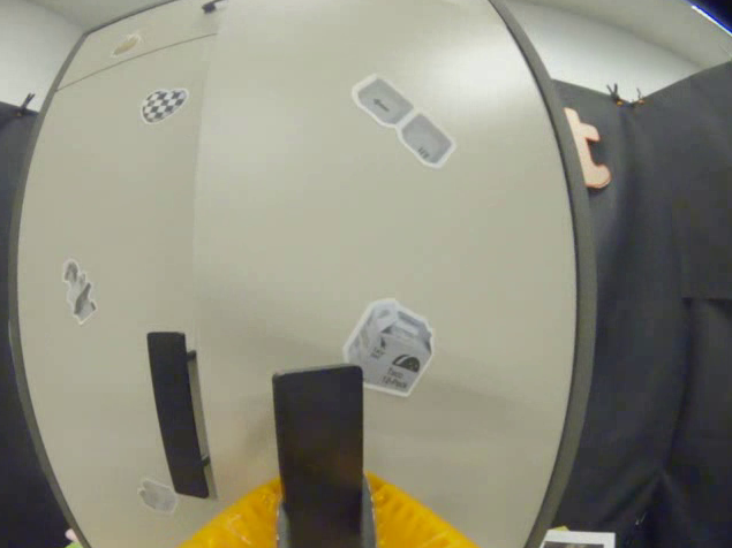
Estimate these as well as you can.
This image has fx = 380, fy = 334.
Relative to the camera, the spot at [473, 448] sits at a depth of 206 millimetres.
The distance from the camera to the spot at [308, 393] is 121 millimetres.
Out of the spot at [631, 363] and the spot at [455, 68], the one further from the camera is the spot at [631, 363].
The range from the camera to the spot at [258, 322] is 168 millimetres.
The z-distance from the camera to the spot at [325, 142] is 188 millimetres.
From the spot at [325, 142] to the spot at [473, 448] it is 225 millimetres.
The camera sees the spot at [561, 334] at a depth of 232 millimetres.
